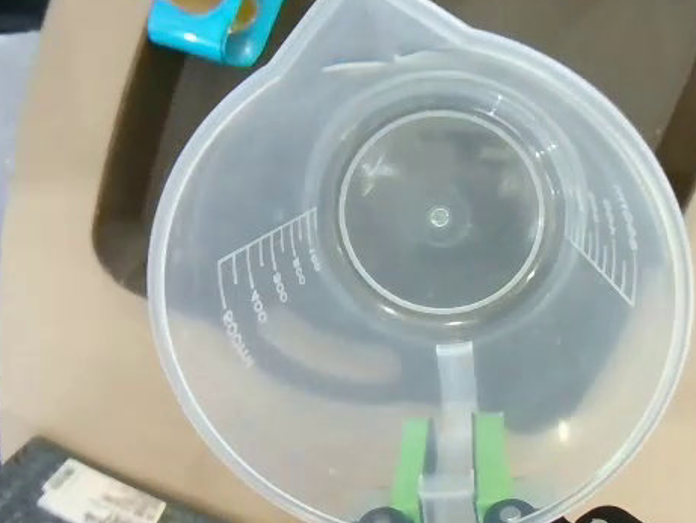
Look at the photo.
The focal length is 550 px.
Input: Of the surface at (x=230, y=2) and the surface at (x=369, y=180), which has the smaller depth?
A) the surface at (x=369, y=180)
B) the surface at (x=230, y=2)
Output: A)
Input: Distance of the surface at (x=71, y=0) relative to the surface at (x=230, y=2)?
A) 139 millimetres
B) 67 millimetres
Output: A)
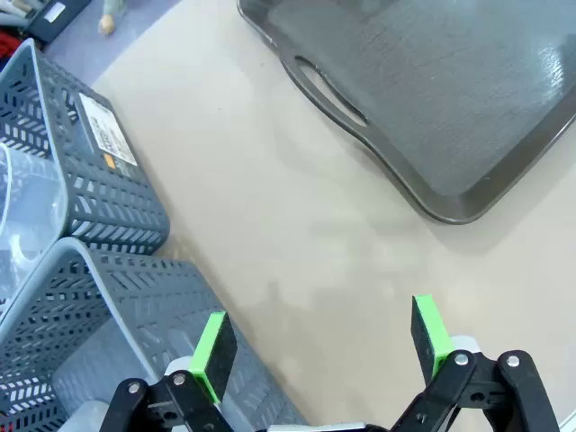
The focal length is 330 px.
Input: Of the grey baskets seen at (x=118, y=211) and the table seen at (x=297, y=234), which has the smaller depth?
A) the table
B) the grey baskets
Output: B)
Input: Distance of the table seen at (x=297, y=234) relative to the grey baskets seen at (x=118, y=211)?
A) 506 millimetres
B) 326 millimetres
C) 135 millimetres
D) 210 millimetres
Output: C)
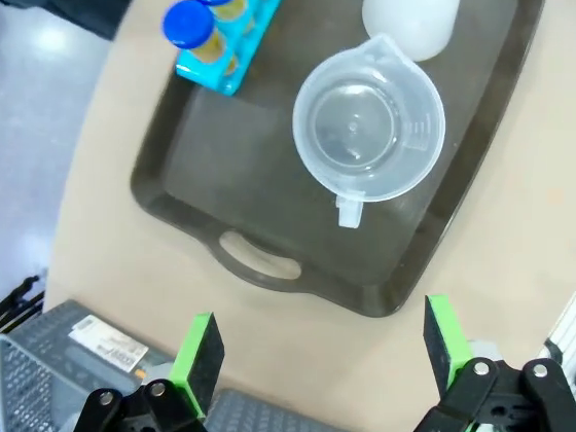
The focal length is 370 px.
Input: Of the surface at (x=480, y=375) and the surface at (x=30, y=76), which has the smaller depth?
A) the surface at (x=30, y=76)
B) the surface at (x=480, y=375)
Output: B)
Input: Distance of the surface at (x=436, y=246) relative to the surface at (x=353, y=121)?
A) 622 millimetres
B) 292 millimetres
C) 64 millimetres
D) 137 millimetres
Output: D)
